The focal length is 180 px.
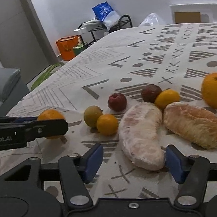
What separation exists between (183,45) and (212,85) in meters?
0.17

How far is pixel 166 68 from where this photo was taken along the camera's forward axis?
26.6 cm

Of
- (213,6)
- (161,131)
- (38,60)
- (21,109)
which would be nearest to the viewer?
(161,131)

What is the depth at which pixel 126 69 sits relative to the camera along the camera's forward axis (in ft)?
1.00

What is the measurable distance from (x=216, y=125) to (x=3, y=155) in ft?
0.95

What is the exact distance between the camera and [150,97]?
21.6cm

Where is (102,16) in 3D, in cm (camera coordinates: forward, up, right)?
(170.8, 94.1, -8.1)

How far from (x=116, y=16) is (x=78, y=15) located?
0.62 m

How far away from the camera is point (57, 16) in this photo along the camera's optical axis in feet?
7.51

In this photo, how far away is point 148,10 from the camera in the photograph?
1575mm

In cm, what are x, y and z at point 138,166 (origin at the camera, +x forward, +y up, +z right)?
(15.6, -5.2, 2.6)

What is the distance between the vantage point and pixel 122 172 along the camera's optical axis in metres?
0.17

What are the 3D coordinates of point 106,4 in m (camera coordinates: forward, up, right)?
(1.728, 1.094, -0.052)

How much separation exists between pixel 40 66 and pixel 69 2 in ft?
3.57

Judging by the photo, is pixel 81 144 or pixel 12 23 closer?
pixel 81 144

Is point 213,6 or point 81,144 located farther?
point 213,6

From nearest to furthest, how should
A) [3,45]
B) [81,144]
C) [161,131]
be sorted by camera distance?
[161,131], [81,144], [3,45]

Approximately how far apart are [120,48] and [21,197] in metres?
0.39

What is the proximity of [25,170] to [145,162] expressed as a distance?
0.325ft

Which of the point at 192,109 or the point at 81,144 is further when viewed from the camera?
the point at 81,144

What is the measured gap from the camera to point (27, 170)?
0.08 m

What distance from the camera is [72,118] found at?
260 mm

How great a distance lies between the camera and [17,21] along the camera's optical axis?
7.200 ft
